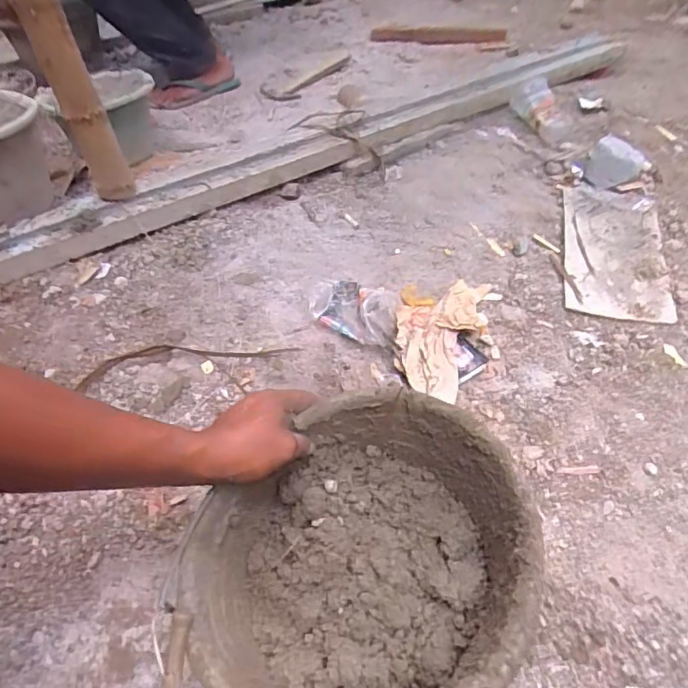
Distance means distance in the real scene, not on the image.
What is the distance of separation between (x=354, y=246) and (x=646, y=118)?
95.9 cm

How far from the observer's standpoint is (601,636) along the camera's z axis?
560 mm

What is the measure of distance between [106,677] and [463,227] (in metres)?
0.907

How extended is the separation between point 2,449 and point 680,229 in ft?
3.887

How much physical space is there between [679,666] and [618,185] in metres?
0.946

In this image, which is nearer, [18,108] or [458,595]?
[458,595]

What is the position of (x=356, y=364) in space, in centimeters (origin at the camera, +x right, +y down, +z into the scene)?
(1.9, 3.2, 80.0)

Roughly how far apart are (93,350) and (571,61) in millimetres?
1531

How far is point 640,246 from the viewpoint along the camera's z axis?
39.41 inches

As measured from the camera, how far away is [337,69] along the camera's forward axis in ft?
5.335

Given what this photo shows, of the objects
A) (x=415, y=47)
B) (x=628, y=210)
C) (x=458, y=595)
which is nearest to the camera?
(x=458, y=595)

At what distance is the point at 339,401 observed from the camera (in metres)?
0.517

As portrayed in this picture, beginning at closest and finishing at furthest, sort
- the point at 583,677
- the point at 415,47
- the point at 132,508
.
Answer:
the point at 583,677 < the point at 132,508 < the point at 415,47

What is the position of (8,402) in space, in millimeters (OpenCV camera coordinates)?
(-226, 39, 351)

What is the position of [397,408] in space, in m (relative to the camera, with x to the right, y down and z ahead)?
(0.055, 0.065, 0.527)

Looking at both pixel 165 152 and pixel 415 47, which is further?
pixel 415 47

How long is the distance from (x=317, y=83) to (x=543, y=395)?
4.093 ft

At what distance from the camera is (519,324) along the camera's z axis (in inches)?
33.81

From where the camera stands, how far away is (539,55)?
5.202ft

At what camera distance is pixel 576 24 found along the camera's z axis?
199.0 centimetres

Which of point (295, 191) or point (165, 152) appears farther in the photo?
point (165, 152)

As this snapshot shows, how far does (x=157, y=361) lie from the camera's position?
2.595ft

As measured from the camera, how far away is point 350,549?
1.605 ft
